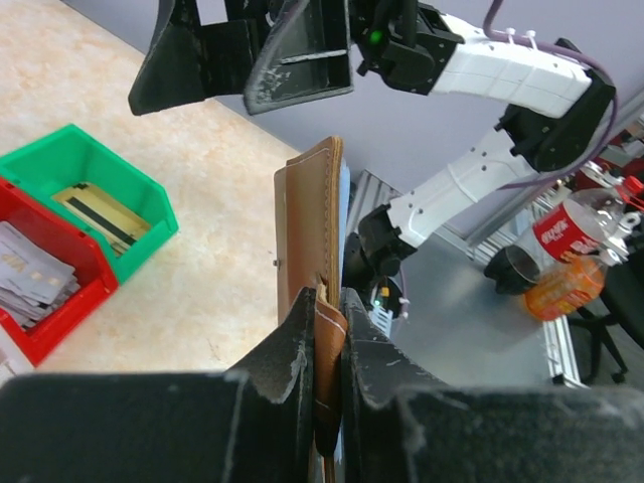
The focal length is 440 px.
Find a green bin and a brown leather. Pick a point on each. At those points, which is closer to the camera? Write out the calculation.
Green bin: pixel (65, 160), depth ≈ 55.6 cm
Brown leather: pixel (314, 170), depth ≈ 14.1 cm
Depths: 14.1 < 55.6
Closer to the camera: brown leather
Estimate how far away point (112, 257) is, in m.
0.489
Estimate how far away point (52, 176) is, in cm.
55.5
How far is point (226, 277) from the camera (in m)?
0.624
